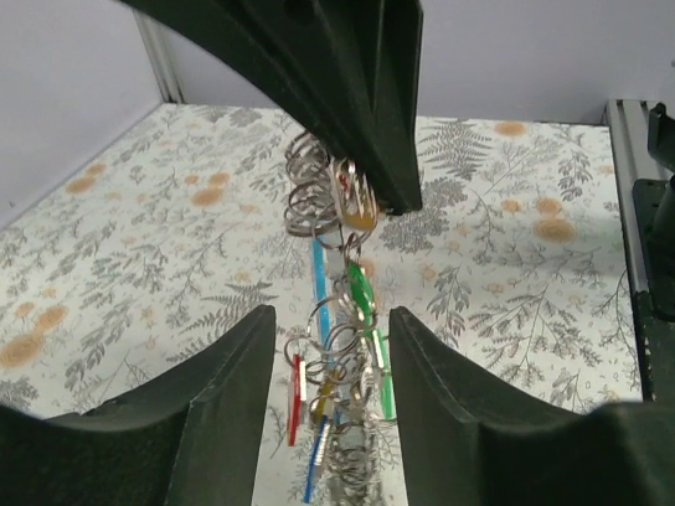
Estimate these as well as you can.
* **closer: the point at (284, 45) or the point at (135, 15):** point at (284, 45)
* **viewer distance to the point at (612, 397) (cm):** 35
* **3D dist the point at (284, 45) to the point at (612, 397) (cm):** 34
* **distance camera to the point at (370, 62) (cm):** 16
